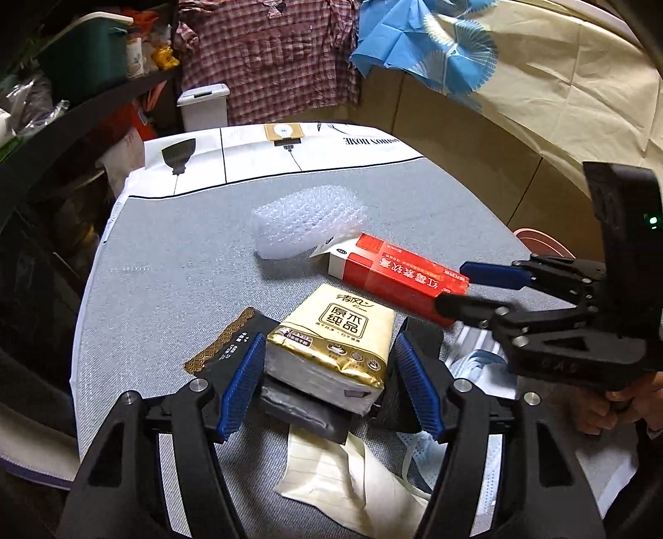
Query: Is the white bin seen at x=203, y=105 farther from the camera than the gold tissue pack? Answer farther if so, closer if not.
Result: Farther
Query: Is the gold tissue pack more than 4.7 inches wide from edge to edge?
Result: No
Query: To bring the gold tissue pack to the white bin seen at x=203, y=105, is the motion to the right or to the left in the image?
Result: Left
